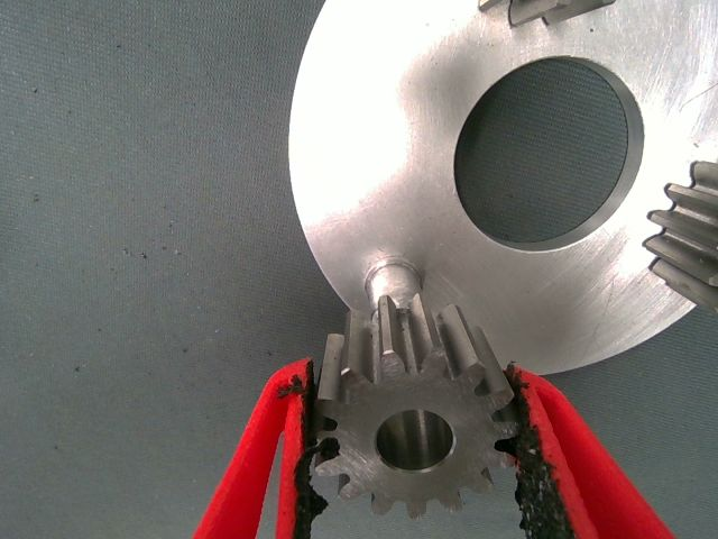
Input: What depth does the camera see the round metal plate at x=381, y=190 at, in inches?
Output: 4.8 in
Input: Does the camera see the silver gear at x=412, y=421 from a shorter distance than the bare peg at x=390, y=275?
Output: yes
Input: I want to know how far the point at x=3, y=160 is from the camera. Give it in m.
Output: 0.122 m
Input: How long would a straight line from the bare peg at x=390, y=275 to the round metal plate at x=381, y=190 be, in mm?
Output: 24 mm
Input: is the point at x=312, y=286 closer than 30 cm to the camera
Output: yes
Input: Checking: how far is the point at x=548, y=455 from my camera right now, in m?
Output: 0.069 m
